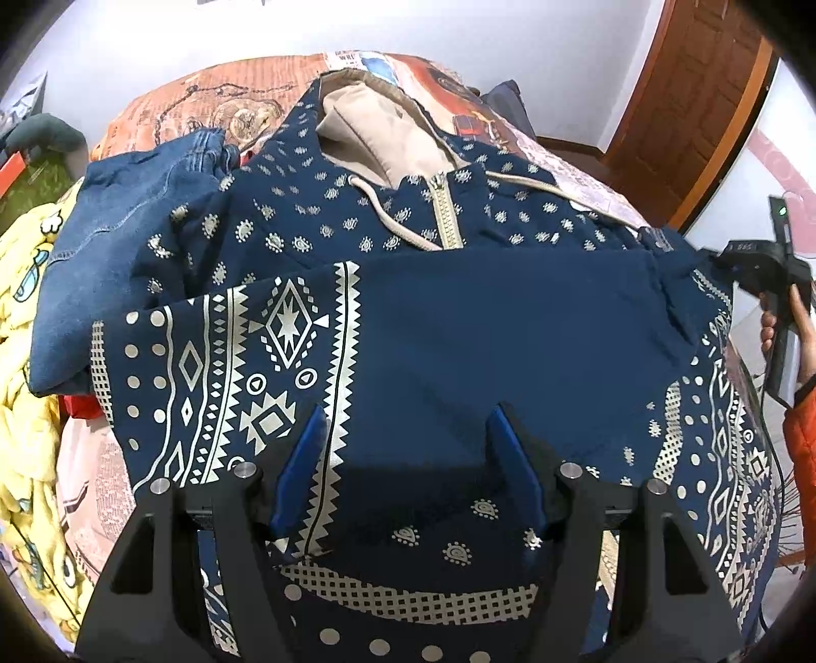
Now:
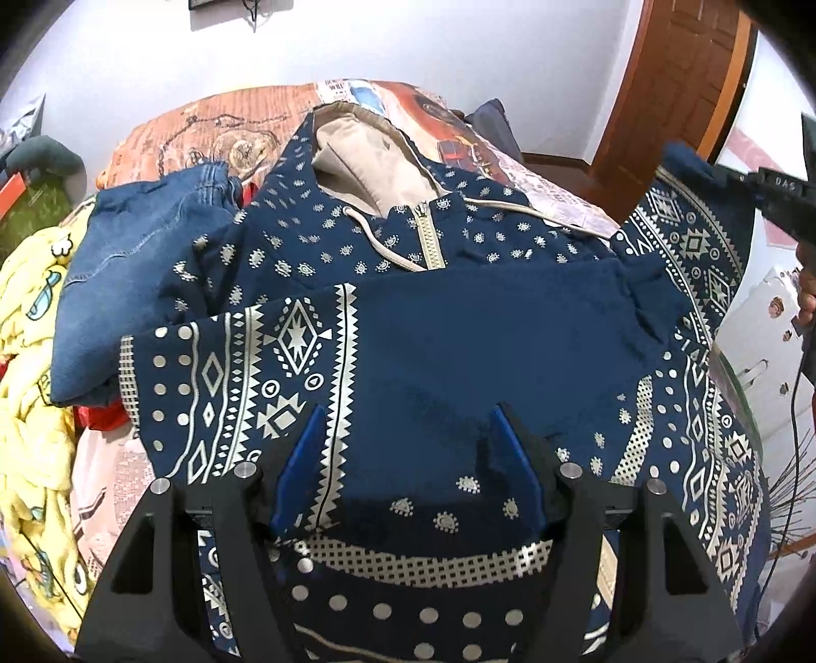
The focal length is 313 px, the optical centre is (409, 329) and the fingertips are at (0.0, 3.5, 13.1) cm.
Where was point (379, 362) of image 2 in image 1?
[381, 352]
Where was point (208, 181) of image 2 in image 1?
[200, 148]
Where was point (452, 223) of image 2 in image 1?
[472, 198]
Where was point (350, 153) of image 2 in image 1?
[359, 118]
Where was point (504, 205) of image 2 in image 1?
[529, 182]
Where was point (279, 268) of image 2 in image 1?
[270, 242]
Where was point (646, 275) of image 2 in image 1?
[678, 270]
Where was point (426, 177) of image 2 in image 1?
[442, 148]
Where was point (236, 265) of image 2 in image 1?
[221, 239]
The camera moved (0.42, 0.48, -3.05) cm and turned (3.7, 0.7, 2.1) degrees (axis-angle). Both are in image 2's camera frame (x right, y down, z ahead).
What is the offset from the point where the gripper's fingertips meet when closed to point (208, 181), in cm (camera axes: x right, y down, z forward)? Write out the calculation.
Match in image 1: (200, 148)
Lens distortion: too large to triangulate
Estimated depth: about 22.0 cm
Right of the camera: about -18.4 cm
Down from the camera: about -13.6 cm
Offset = (right, down, depth) - fingertips = (-18.4, -13.6, 22.0) - (0.0, 3.5, 13.1) = (-18.4, -17.1, 8.9) cm
Is that point where the fingertips would close? no
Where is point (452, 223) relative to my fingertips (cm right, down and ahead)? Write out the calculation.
Match in image 1: (472, 198)
Lens distortion: too large to triangulate
Estimated depth: about 23.5 cm
Right of the camera: about 3.4 cm
Down from the camera: about -8.4 cm
Offset = (right, down, depth) - fingertips = (3.4, -8.4, 23.5) - (0.0, 3.5, 13.1) = (3.4, -11.9, 10.4) cm
Is that point where the fingertips would close? no
